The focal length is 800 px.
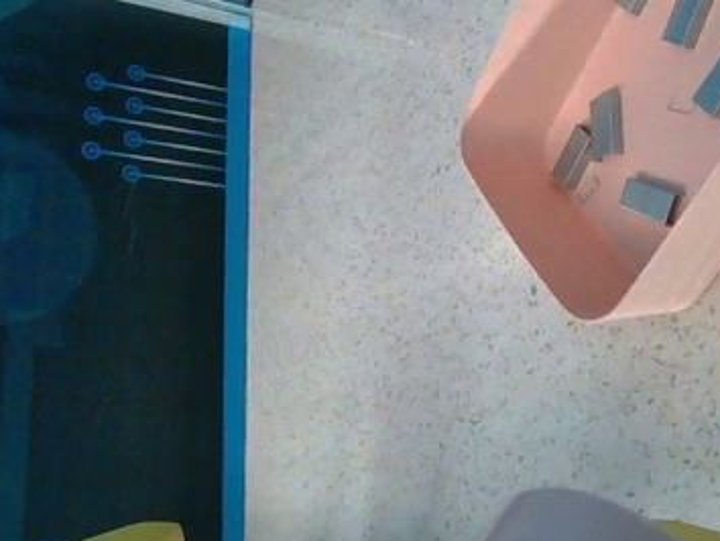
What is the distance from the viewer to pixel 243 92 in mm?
843

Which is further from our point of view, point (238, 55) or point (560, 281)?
point (238, 55)

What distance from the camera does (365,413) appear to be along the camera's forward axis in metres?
0.504

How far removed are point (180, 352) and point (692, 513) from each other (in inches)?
23.22

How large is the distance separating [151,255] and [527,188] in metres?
0.532

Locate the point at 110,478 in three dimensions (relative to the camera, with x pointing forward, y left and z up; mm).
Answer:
(731, 226, -189)

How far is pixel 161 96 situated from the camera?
0.839m

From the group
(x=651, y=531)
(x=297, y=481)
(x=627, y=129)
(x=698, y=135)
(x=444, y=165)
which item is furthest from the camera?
(x=297, y=481)

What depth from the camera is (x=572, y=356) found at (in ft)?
1.110

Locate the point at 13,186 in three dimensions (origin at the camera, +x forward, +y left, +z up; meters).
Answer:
(0.749, 0.321, 0.078)

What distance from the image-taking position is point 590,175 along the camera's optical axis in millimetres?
335

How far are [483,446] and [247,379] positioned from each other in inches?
13.84

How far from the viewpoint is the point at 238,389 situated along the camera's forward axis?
75.9cm

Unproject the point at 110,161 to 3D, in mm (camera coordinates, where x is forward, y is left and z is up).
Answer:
(797, 246, 108)

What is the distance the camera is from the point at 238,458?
743 millimetres

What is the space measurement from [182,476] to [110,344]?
14.2cm

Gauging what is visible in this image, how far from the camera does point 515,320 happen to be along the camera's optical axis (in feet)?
1.232

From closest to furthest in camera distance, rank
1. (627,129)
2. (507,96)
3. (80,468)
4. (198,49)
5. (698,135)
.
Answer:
1. (698,135)
2. (627,129)
3. (507,96)
4. (80,468)
5. (198,49)

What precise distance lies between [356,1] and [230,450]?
42.7 cm

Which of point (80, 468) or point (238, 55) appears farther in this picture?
point (238, 55)

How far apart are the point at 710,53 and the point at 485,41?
0.156 m

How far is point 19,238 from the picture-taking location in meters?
0.741

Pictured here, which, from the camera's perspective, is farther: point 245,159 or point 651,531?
point 245,159
